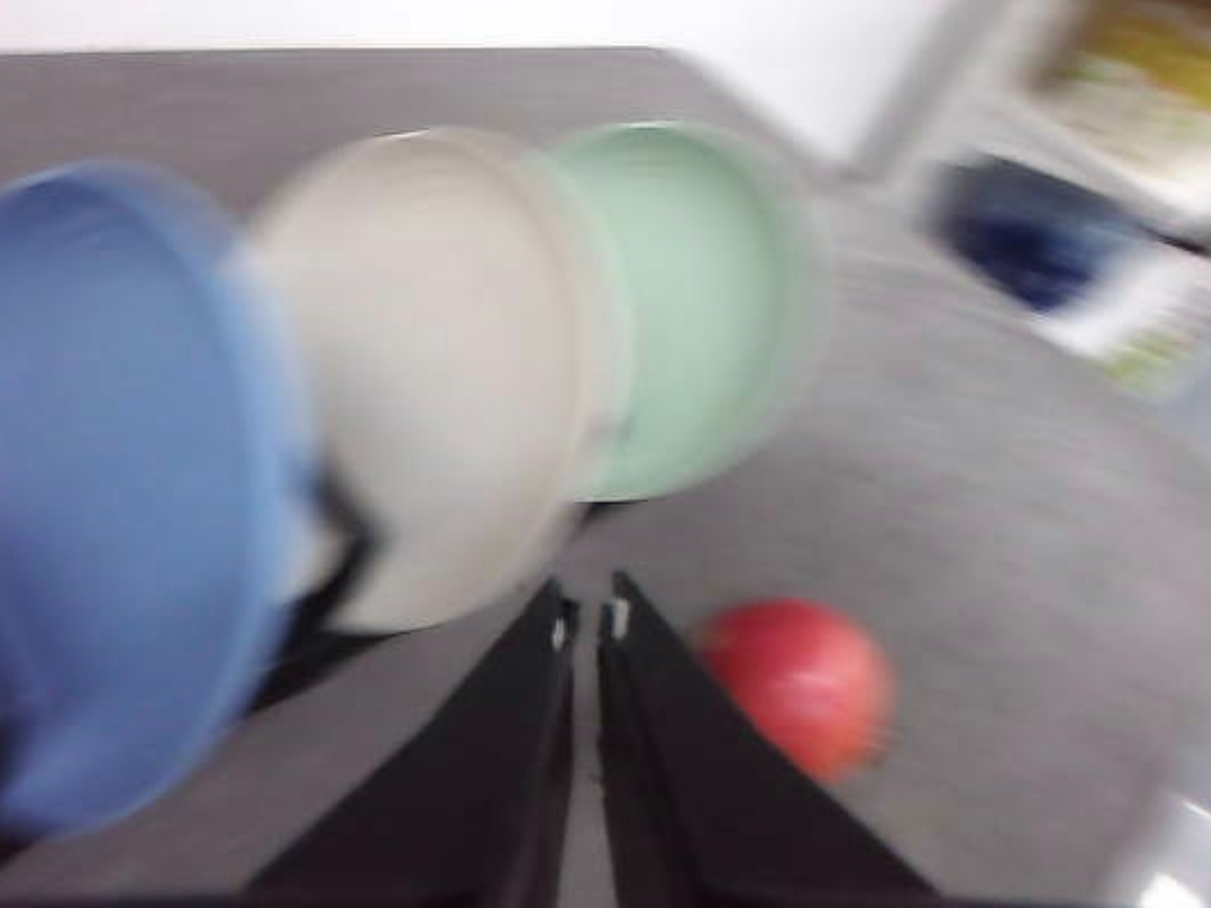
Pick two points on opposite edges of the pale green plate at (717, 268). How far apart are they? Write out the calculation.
Physical size ≈ 18.8 cm
Edges: (676, 123), (718, 472)
Size in the image = sqrt((718 - 676)^2 + (472 - 123)^2) = 352 px
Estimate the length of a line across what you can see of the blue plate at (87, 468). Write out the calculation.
Physical size ≈ 20.9 cm
Edges: (73, 165), (94, 824)
Size in the image = sqrt((94 - 73)^2 + (824 - 165)^2) = 659 px
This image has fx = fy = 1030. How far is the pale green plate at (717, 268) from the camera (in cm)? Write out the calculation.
Distance = focal length * physical size / size in the image = 1030 * 18.8 / 352 = 55.0 cm
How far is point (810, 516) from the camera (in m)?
0.631
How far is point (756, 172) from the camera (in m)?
0.528
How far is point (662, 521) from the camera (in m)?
0.581
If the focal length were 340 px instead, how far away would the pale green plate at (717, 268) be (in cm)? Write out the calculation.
Distance = focal length * physical size / size in the image = 340 * 18.8 / 352 = 18.2 cm
